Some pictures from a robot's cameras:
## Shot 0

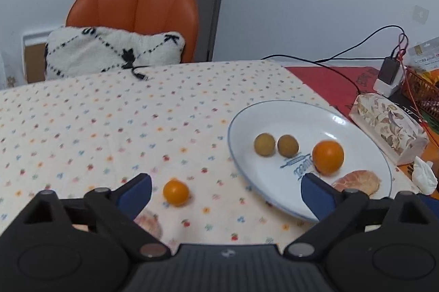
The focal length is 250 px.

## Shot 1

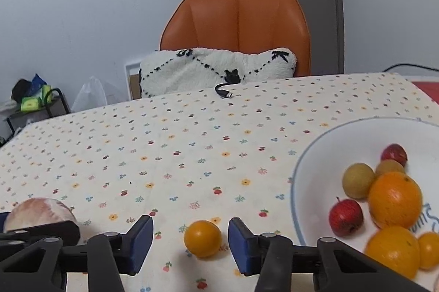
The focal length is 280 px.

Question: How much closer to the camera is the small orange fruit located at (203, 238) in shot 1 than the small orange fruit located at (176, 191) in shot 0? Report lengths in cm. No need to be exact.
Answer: 5 centimetres.

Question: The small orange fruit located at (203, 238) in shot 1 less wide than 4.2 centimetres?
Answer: Yep.

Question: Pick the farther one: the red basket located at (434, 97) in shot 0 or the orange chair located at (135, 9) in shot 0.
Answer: The orange chair.

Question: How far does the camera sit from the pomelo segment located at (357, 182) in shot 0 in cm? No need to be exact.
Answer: About 26 centimetres.

